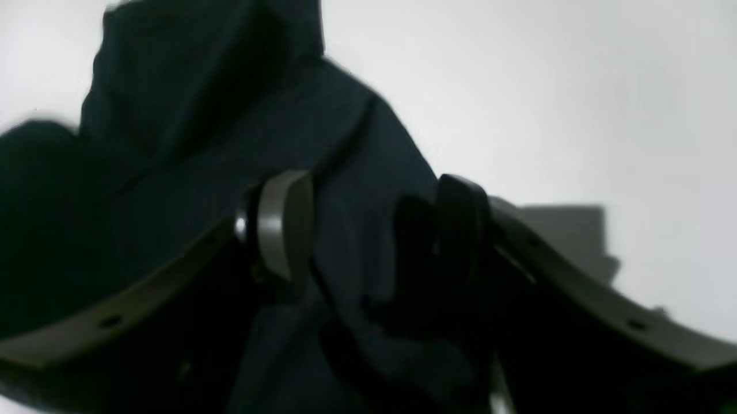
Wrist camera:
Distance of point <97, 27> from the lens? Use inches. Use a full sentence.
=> The estimated depth of point <97, 27> from the camera is 10.1 inches.
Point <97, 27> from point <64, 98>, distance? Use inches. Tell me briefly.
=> Going straight from point <97, 27> to point <64, 98> covers 2.6 inches.
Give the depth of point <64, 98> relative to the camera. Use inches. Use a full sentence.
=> The estimated depth of point <64, 98> from the camera is 10.2 inches.
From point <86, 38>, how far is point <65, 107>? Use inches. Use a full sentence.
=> The vector from point <86, 38> to point <65, 107> has a length of 2.3 inches.
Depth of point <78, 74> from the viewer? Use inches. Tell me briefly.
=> Looking through the camera, point <78, 74> is about 10.1 inches away.
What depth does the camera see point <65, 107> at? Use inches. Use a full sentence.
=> From the look of it, point <65, 107> is 10.1 inches from the camera.
